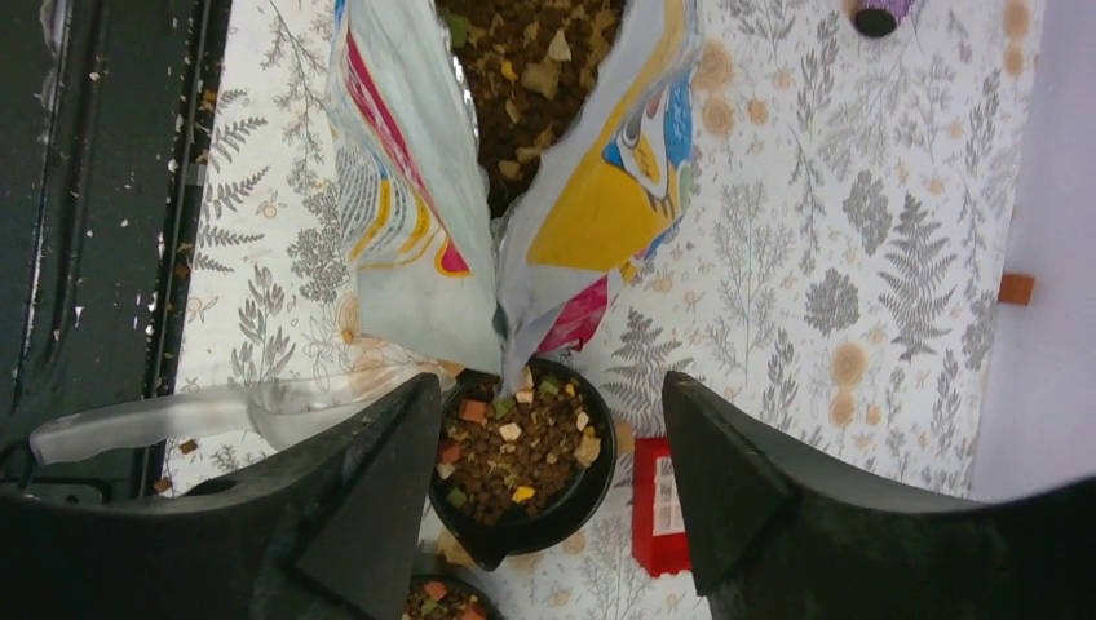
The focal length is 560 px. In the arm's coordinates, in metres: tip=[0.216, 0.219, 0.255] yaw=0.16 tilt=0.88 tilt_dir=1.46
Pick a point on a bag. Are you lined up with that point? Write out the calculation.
Bag: at (602, 206)
Going straight down, the gripper lands at: (440, 328)
Error right in the image ≈ 0.026 m
Error up in the image ≈ 0.052 m
Image right, in the arm's axes = (cos(yaw), sin(yaw)) = (cos(0.16), sin(0.16)) = (0.987, 0.159)
Image up, in the arm's axes = (-sin(yaw), cos(yaw)) = (-0.159, 0.987)
Move = error right · image right + error up · image up = 0.026 · (0.987, 0.159) + 0.052 · (-0.159, 0.987) = (0.017, 0.055) m
New position = tip + move = (0.216, 0.219) + (0.017, 0.055) = (0.233, 0.274) m
Distance to move = √(0.017² + 0.055²) = 0.058 m
Lined up (within 0.02 m)? 0.058 ≥ 0.02, so no
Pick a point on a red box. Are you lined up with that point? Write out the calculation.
Red box: at (659, 545)
Going straight down, the gripper lands at: (440, 328)
Error right in the image ≈ 0.171 m
Error up in the image ≈ -0.178 m
Image right, in the arm's axes = (cos(yaw), sin(yaw)) = (cos(0.16), sin(0.16)) = (0.987, 0.159)
Image up, in the arm's axes = (-sin(yaw), cos(yaw)) = (-0.159, 0.987)
Move = error right · image right + error up · image up = 0.171 · (0.987, 0.159) + (-0.178) · (-0.159, 0.987) = (0.197, -0.148) m
New position = tip + move = (0.216, 0.219) + (0.197, -0.148) = (0.413, 0.071) m
Distance to move = √(0.197² + (-0.148)²) = 0.246 m
Lined up (within 0.02 m)? 0.246 ≥ 0.02, so no
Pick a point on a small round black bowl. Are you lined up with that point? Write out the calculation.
Small round black bowl: at (522, 535)
Going straight down, the gripper lands at: (440, 328)
Error right in the image ≈ 0.048 m
Error up in the image ≈ -0.139 m
Image right, in the arm's axes = (cos(yaw), sin(yaw)) = (cos(0.16), sin(0.16)) = (0.987, 0.159)
Image up, in the arm's axes = (-sin(yaw), cos(yaw)) = (-0.159, 0.987)
Move = error right · image right + error up · image up = 0.048 · (0.987, 0.159) + (-0.139) · (-0.159, 0.987) = (0.069, -0.130) m
New position = tip + move = (0.216, 0.219) + (0.069, -0.130) = (0.285, 0.089) m
Distance to move = √(0.069² + (-0.130)²) = 0.147 m
Lined up (within 0.02 m)? 0.147 ≥ 0.02, so no
